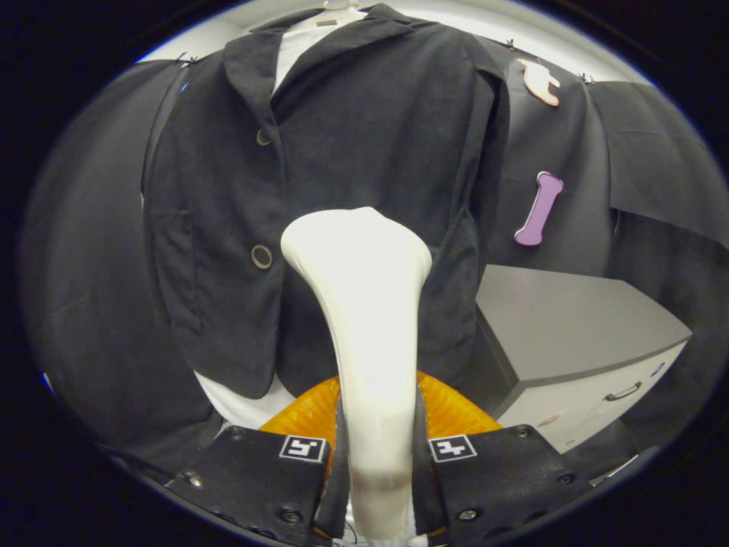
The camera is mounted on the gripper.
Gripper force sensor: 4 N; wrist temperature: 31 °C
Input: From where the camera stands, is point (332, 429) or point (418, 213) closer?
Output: point (332, 429)
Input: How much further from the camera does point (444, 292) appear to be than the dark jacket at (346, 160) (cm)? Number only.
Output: 3.1
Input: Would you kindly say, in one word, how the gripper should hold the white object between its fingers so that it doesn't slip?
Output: Firmly
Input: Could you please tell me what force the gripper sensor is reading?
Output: 4 N
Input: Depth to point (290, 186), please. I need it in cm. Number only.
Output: 19.6
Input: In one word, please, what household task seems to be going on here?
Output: Steaming
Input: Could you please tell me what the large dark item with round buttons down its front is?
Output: It is a dark jacket hanging up.
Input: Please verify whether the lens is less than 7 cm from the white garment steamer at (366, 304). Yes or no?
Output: no
